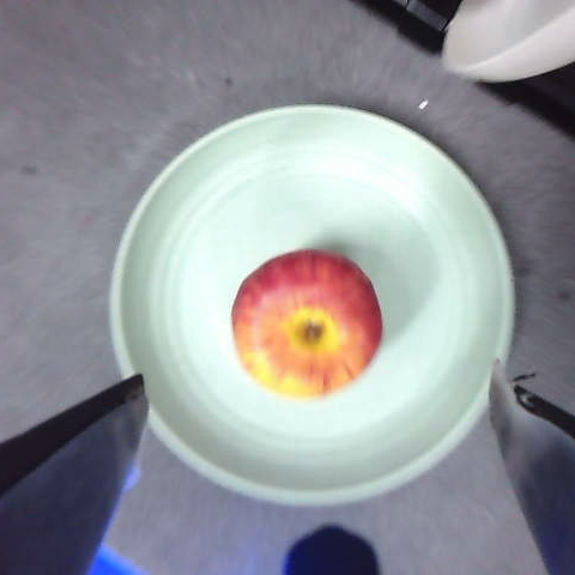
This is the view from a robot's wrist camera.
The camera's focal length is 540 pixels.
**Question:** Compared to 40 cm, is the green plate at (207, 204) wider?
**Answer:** No

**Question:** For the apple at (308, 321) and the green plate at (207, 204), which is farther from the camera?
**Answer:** The green plate

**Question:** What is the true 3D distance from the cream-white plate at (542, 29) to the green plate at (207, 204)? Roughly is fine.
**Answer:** 18 cm

